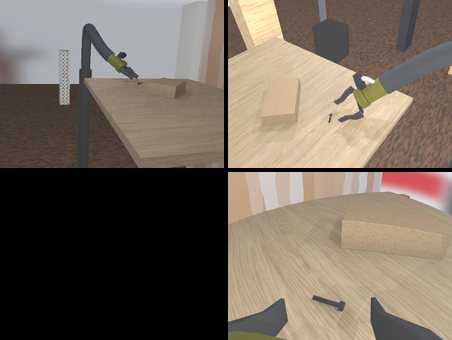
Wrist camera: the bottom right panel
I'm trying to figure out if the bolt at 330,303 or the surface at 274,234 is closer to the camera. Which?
Should be the bolt at 330,303.
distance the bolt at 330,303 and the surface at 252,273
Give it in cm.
About 13.7 centimetres apart.
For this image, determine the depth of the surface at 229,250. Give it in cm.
Roughly 25.9 centimetres from the viewpoint.
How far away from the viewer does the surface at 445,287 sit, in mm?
185 millimetres from the camera.
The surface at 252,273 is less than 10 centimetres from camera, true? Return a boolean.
false
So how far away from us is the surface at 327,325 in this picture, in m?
I'd estimate 0.142 metres.
